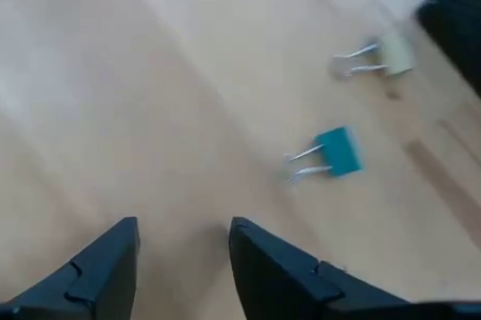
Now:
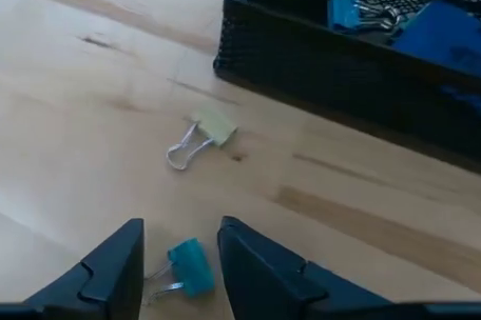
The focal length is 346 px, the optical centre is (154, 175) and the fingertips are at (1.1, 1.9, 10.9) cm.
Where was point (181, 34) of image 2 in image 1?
out of view
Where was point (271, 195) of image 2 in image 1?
[405, 143]
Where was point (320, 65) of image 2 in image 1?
out of view
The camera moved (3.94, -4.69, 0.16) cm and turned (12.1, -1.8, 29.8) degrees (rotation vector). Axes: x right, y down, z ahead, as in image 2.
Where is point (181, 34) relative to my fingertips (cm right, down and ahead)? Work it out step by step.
Same point in image 1: out of view, so can't triangulate
Depth by eye ≈ 13.1 cm
Right of the camera = (x − centre x) × depth / focal length = (181 − 154) × 13.1 / 346 = 1.0 cm
Down from the camera = (y − centre y) × depth / focal length = (34 − 175) × 13.1 / 346 = -5.3 cm
Offset = (right, down, depth) − fingertips = (1.0, -5.3, 13.1) − (1.1, 1.9, 10.9) = (-0.1, -7.2, 2.2) cm
Between the fingers? no
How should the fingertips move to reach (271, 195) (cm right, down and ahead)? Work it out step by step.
Same point in image 1: (405, 143)
Lens distortion: small
With the camera's turn undone = (405, 143) rotated by (-12.1, 1.8, -29.8) degrees = (382, 91)
Parallax in x = 382 − 271 = 111 px
Pixels from centre = 382 − 154 = 228 px
Depth = (focal length × move right − pixels from centre × move ahead) / parallax = (346 × 3.94 − 228 × 0.16) / 111 = (1363.24 − 36.48) / 111 = 1326.76 / 111 = 12.0 cm
Right of the camera = (x − centre x) × depth / focal length = (271 − 154) × 12.0 / 346 = 4.1 cm
Down from the camera = (y − centre y) × depth / focal length = (195 − 175) × 12.0 / 346 = 0.7 cm
Offset = (right, down, depth) − fingertips = (4.1, 0.7, 12.0) − (1.1, 1.9, 10.9) = (3.0, -1.2, 1.1) cm
Between the fingers? maybe
